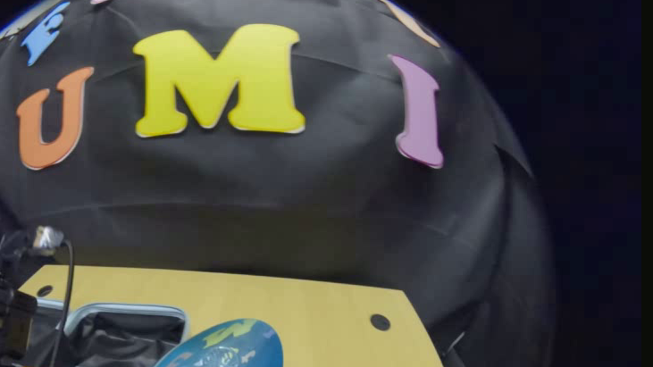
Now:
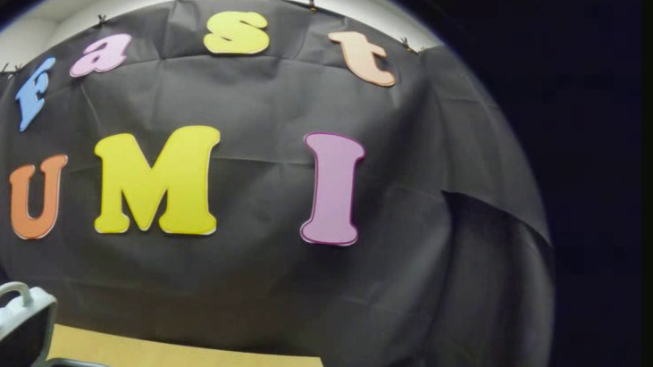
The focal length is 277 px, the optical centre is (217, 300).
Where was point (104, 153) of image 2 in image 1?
[148, 50]
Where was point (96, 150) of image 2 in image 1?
[136, 49]
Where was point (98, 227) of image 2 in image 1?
[141, 131]
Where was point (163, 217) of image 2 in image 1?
[235, 111]
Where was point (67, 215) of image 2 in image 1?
[95, 127]
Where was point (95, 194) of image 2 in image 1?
[135, 94]
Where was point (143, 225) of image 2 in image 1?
[206, 122]
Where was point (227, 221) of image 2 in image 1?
[315, 121]
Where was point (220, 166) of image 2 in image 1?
[301, 64]
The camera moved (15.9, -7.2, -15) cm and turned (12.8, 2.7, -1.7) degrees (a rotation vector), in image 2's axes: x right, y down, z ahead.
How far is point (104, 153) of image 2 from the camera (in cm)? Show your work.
Match in image 1: (148, 50)
Lens distortion: too large to triangulate
Estimated depth ≈ 63.9 cm
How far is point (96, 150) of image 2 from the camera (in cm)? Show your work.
Match in image 1: (136, 49)
Lens distortion: too large to triangulate
Estimated depth ≈ 63.9 cm
